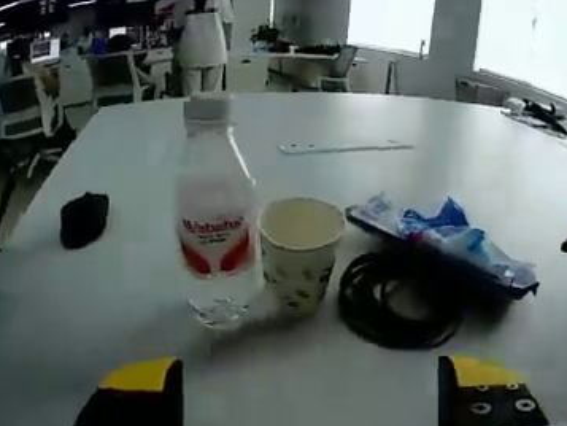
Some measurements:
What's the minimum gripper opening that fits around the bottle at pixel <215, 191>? Roughly 51 millimeters.
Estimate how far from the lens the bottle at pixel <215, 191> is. 193 millimeters.
